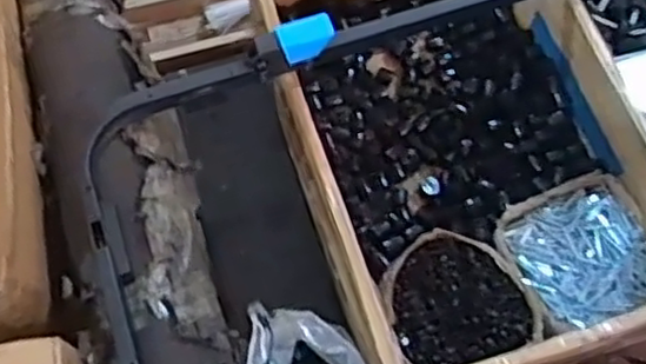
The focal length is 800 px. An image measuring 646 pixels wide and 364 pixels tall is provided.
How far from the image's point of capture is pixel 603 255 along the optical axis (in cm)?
88.2

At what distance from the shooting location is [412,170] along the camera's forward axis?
969 mm

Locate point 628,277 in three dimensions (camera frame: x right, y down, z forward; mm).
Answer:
(324, 99, 862)

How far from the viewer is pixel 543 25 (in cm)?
97.7

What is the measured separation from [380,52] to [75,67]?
38.7cm

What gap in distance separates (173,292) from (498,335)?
0.339m

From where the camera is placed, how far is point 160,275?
74.2 centimetres

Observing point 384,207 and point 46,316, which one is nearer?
point 46,316

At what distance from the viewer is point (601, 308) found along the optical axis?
847 millimetres

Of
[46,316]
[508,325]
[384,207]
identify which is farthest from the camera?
[384,207]

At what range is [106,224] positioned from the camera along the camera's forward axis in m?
0.722

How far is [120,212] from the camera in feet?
2.414

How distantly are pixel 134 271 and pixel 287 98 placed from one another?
233mm

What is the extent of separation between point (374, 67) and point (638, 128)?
0.332 meters

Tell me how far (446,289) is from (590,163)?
24.3cm

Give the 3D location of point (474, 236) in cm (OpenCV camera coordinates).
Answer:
(16.6, 5.8, 89.0)

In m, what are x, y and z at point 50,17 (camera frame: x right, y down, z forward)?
(-0.289, -0.175, 0.837)

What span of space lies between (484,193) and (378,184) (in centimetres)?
12.4

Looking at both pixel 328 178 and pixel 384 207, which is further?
pixel 384 207

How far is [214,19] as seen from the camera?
3.540 feet

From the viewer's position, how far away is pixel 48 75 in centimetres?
81.7

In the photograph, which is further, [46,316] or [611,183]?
[611,183]

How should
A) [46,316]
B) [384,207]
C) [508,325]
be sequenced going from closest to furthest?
1. [46,316]
2. [508,325]
3. [384,207]
